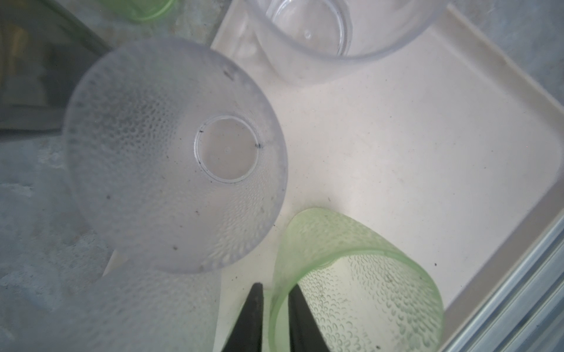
> How far ahead along the tool axis is the tray located at [397, 152] from the TCP?
77 mm
> Along the gripper frame's vertical axis, how far is the tray located at [397, 152] from where the gripper points?
up: 39 mm
